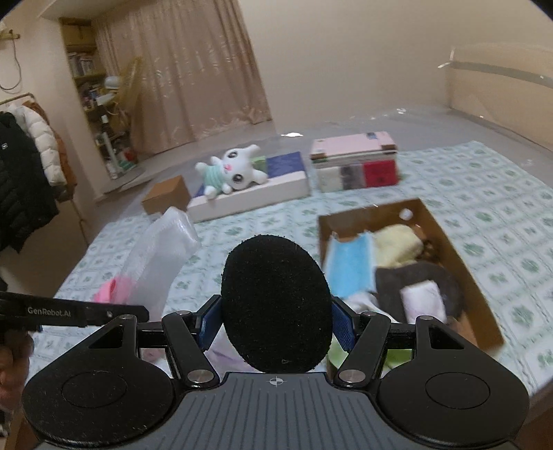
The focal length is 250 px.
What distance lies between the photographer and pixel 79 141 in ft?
4.812

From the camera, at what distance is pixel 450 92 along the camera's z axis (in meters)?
1.221

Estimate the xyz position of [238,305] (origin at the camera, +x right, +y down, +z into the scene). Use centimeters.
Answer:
(-1.8, 3.2, 12.2)

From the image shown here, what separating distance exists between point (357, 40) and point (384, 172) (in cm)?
109.7

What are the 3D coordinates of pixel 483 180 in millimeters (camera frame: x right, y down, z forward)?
(601, -169, 555)

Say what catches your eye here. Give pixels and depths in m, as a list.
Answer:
- small brown carton (166,199): 0.782 m
- blue cloth (349,263): 0.421 m
- brown cardboard box (460,263): 0.305 m
- flat white box (249,197): 0.711 m
- white plush toy (232,171): 0.689 m
- pink-topped box (356,166): 0.650 m

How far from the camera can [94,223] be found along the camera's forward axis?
5.441 feet

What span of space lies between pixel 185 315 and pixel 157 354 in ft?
1.111

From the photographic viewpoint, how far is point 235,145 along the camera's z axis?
1546mm

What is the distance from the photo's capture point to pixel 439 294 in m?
0.281

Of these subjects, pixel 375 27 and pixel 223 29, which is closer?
pixel 375 27

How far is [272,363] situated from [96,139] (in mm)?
2311

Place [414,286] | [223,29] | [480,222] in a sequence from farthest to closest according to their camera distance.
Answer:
[223,29] → [480,222] → [414,286]

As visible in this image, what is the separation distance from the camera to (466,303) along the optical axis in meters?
0.289

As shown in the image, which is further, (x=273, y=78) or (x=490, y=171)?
(x=273, y=78)

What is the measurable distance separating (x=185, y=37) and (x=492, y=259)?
8.141 feet

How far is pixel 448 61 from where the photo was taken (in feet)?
3.585

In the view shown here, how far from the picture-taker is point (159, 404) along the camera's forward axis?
0.144ft
